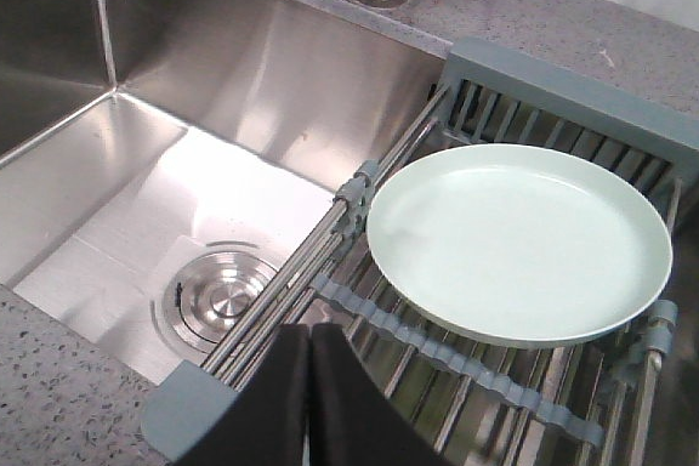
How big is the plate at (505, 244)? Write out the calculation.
True size: about 16.7 cm
Edge pixels: (367, 227), (671, 265)
Size in pixels = sqrt((671 - 367)^2 + (265 - 227)^2) = 306 px
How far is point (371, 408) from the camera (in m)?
0.084
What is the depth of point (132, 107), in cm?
67.6
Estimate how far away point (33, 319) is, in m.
0.255
